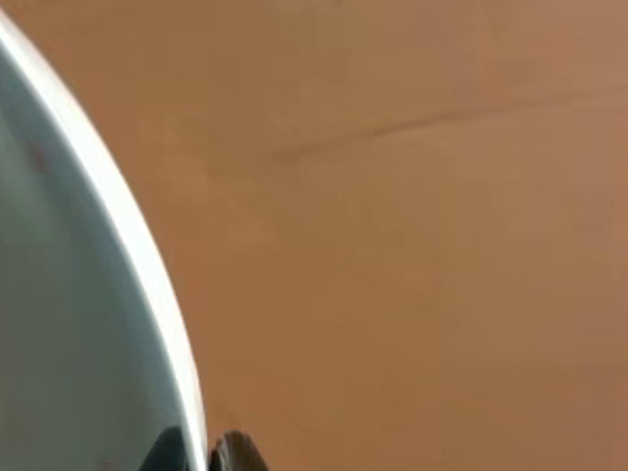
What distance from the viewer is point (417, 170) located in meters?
0.44

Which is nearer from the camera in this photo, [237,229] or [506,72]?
[506,72]

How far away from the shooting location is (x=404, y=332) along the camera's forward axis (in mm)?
509

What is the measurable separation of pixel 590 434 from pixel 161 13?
423 millimetres

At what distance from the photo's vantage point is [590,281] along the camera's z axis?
465mm

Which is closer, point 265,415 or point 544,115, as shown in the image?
point 544,115

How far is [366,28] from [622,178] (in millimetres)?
172

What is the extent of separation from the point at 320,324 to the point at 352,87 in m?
0.19

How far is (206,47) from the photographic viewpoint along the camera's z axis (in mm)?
393

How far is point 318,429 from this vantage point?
58.8cm

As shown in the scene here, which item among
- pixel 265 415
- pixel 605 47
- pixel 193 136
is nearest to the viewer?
pixel 605 47

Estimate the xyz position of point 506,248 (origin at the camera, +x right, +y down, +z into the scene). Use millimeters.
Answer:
(118, 7, 456)

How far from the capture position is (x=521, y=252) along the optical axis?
0.46m

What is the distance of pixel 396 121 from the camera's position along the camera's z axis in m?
0.42

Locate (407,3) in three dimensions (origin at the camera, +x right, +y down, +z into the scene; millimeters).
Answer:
(47, -123, 369)

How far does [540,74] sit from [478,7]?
5.2cm

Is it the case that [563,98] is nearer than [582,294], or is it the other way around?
[563,98]

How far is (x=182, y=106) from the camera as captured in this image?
421 millimetres

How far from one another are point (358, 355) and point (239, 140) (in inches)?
7.72

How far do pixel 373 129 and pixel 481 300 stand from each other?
0.14 meters

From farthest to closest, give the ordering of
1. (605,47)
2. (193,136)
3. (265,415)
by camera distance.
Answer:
(265,415) → (193,136) → (605,47)

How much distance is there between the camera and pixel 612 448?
1.781ft

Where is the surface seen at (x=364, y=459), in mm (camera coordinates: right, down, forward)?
(39, 186, 589)
